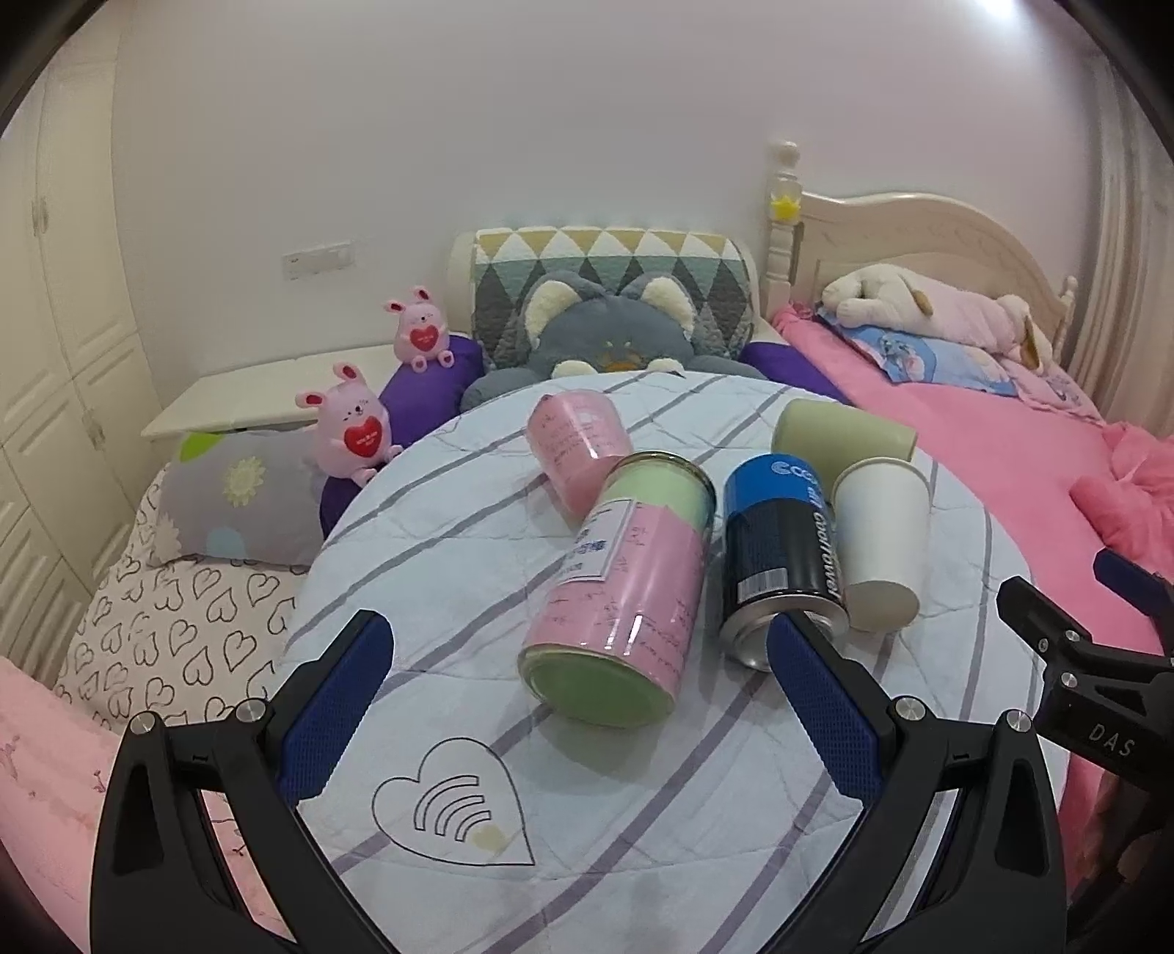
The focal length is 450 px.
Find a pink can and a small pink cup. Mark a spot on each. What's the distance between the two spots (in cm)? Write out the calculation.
Pink can: at (605, 650), depth ≈ 14.9 cm
Small pink cup: at (577, 435), depth ≈ 27.7 cm
Gap in the image plane ≈ 8.8 cm
Depth gap = 27.7 - 14.9 = 12.8 cm
Total distance = √(gap in the image plane² + depth gap²) = √(8.8² + 12.8²) = 15.5 cm
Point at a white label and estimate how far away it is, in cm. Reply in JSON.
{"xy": [593, 551], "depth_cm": 19.0}
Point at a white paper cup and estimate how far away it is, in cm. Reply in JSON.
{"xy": [882, 494], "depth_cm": 22.1}
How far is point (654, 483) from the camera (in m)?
0.225
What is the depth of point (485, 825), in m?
0.142
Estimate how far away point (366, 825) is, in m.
0.135
